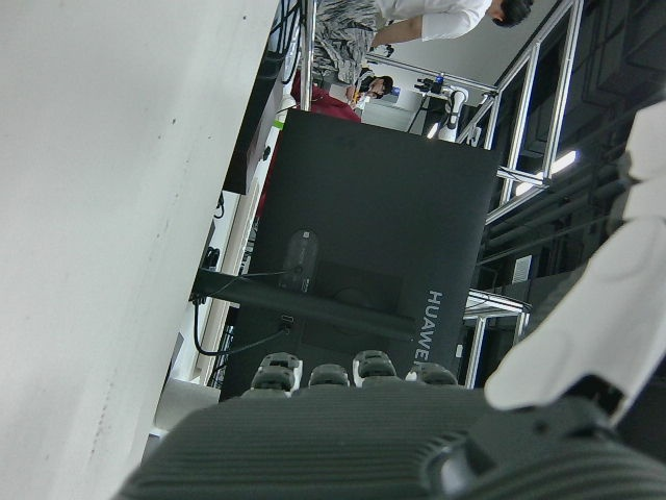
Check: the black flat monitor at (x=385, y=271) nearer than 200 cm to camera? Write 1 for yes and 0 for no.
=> 1
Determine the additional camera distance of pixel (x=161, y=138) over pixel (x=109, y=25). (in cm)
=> approx. 9.8 cm
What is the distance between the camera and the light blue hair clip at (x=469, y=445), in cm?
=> light blue hair clip not visible
